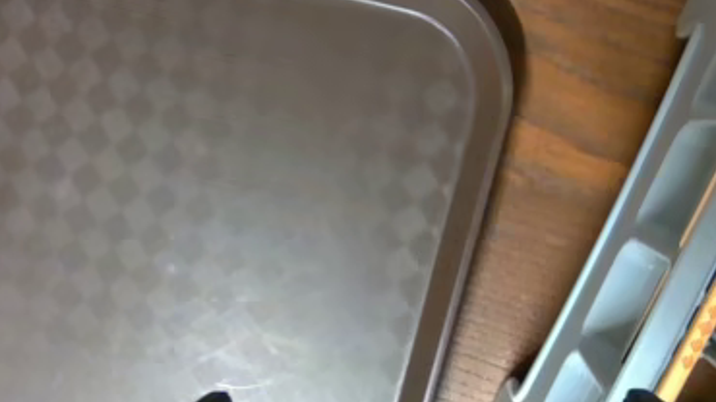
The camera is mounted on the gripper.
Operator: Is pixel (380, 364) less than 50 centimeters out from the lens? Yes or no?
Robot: Yes.
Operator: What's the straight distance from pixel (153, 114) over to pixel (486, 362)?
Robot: 17.5 centimeters.
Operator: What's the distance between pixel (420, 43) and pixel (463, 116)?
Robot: 3.4 centimeters.
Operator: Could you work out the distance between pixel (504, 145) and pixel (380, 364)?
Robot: 10.5 centimeters.
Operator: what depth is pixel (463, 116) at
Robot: 25.0 centimeters.
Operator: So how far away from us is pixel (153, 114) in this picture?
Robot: 27.5 centimeters.
